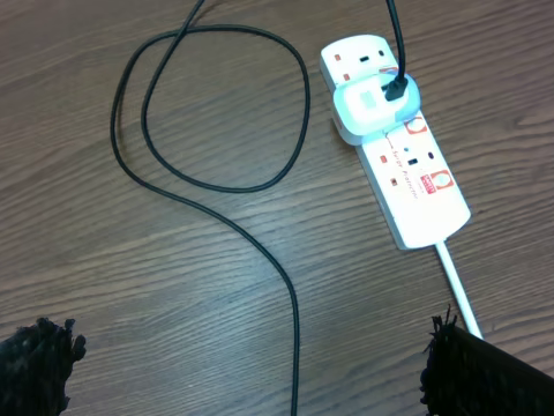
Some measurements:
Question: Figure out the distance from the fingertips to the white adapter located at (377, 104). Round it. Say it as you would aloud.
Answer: twenty-six centimetres

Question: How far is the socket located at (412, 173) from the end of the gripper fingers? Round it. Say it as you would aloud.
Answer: twenty-eight centimetres

